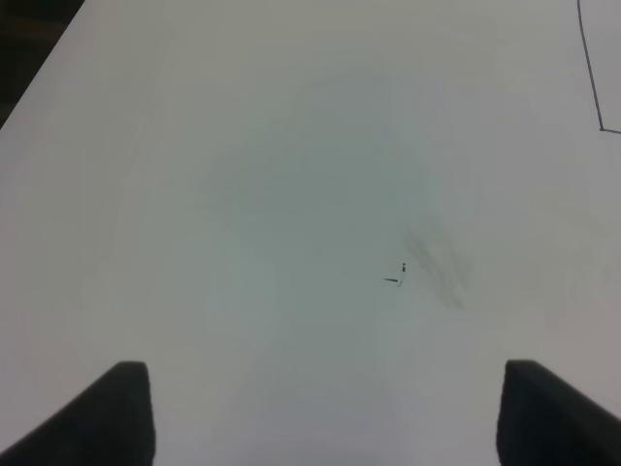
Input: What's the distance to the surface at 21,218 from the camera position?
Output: 41.9 centimeters
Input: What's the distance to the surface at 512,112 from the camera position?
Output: 50.9 centimeters
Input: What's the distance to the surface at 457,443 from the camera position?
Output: 10.2 centimeters
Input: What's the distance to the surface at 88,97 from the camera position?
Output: 48.9 centimeters
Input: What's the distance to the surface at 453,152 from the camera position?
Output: 47.7 centimeters
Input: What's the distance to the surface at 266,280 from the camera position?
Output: 40.1 centimeters
